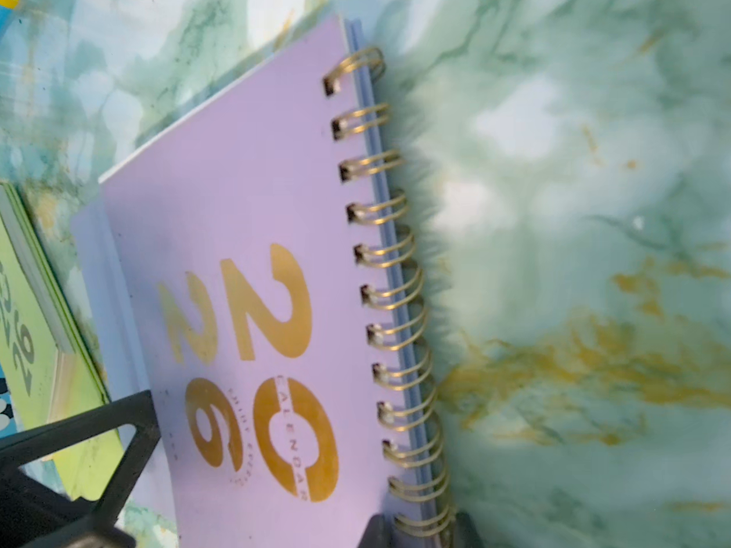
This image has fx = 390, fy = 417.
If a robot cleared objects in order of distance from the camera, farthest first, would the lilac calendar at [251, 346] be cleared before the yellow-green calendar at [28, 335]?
no
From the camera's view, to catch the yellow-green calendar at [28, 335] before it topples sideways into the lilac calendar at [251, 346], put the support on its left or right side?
right
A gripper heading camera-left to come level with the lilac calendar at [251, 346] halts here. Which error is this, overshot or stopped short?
stopped short
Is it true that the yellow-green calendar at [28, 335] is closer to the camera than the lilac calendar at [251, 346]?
no
